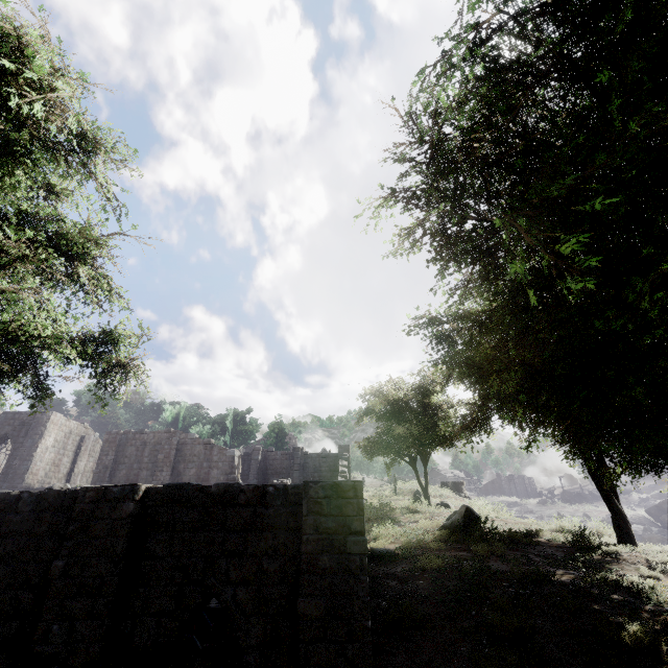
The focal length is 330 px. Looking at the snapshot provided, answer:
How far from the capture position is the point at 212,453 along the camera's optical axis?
27.4 m

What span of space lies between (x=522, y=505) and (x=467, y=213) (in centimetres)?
7695

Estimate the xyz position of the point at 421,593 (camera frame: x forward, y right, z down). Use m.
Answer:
(8.21, 2.14, 6.38)

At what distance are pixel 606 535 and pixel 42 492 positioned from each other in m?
20.8

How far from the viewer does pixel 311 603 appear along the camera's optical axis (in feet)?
20.5

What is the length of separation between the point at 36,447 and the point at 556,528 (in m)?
36.5

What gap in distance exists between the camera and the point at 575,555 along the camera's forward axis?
35.6 feet

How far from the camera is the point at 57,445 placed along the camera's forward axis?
2947 cm

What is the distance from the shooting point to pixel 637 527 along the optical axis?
124ft

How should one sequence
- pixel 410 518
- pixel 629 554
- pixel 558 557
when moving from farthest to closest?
pixel 410 518, pixel 629 554, pixel 558 557

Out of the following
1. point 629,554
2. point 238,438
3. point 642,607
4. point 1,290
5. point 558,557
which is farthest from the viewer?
point 238,438

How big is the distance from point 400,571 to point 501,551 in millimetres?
3399

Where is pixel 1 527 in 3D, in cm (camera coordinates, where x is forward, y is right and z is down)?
(745, -741, 432)

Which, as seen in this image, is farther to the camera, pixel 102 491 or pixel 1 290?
pixel 102 491

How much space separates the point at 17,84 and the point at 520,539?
58.6 feet

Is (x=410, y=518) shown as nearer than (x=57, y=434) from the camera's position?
Yes

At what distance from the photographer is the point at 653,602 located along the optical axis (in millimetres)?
6969

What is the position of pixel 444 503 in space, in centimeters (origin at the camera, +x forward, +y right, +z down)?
(2380, 785, 1208)

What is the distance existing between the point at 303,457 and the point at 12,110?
34.9 metres

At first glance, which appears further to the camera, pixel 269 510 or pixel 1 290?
pixel 269 510

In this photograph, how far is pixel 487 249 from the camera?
354cm

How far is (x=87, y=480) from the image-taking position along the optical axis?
33312 mm

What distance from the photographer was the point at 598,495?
249ft
